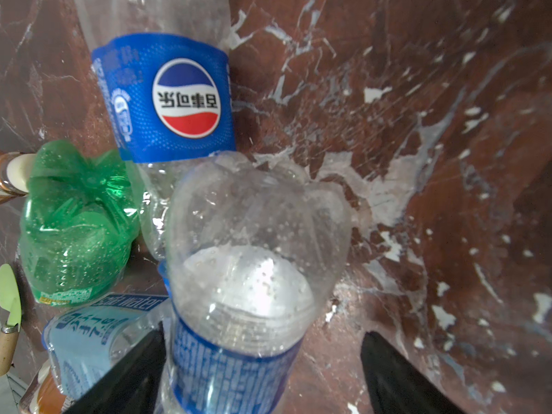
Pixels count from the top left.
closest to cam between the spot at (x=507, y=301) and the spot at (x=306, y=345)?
The spot at (x=507, y=301)

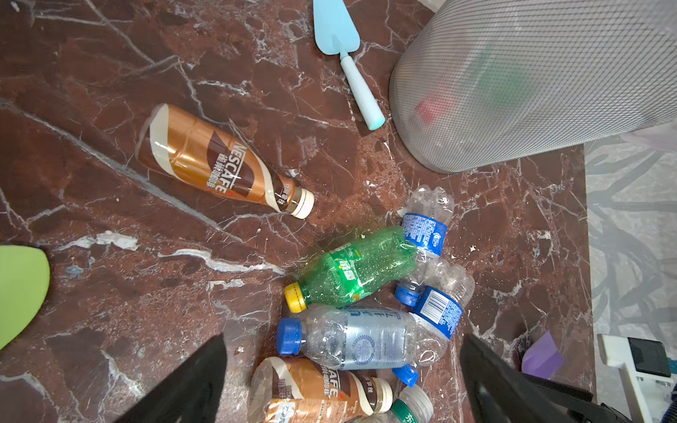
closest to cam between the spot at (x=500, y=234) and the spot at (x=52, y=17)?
The spot at (x=52, y=17)

